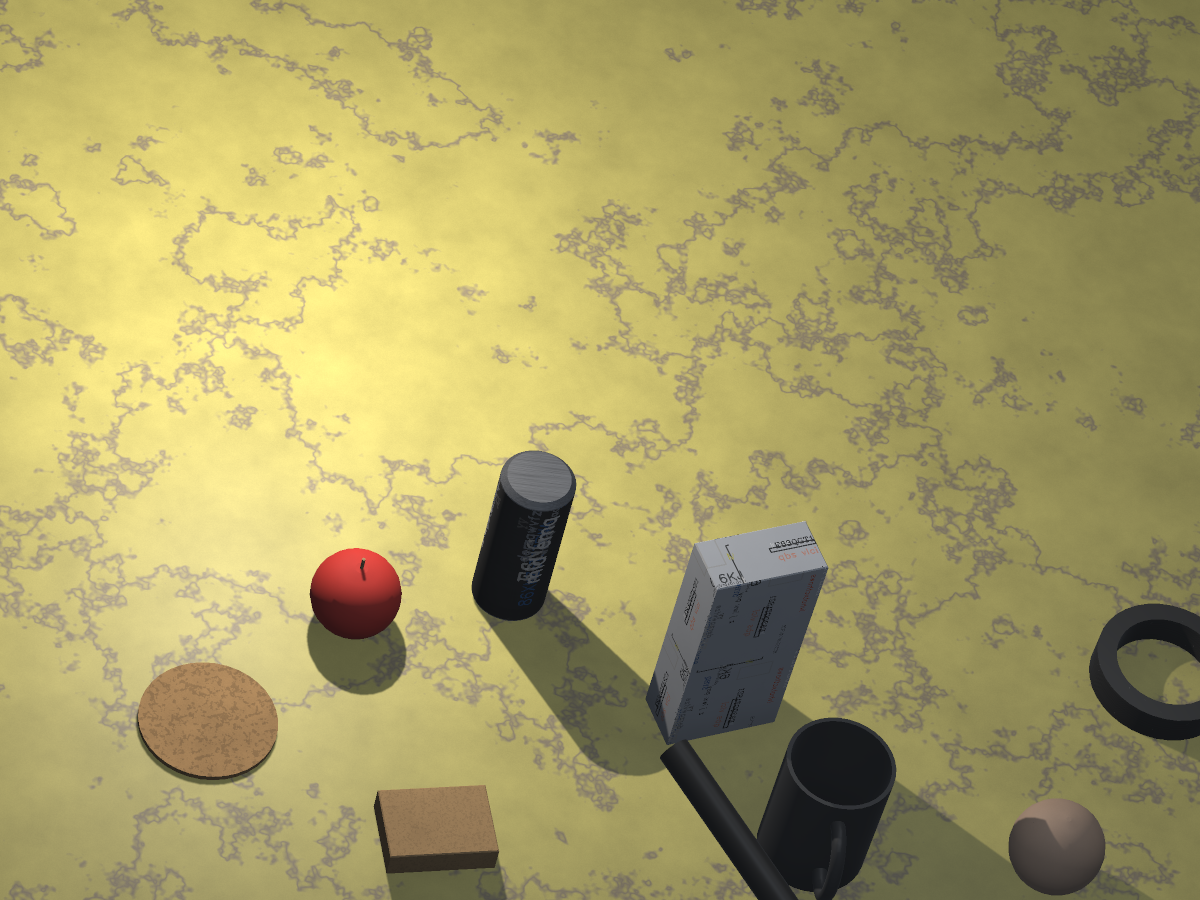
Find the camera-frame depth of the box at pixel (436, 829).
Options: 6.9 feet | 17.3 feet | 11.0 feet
11.0 feet
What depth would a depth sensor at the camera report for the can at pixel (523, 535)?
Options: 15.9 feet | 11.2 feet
11.2 feet
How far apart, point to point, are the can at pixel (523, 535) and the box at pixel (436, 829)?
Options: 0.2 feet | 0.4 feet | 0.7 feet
0.7 feet
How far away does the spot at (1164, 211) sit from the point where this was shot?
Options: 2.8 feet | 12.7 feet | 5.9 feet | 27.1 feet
12.7 feet
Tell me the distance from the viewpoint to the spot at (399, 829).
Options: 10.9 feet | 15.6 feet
10.9 feet
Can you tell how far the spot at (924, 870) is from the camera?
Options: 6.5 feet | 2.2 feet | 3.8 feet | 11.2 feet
11.2 feet
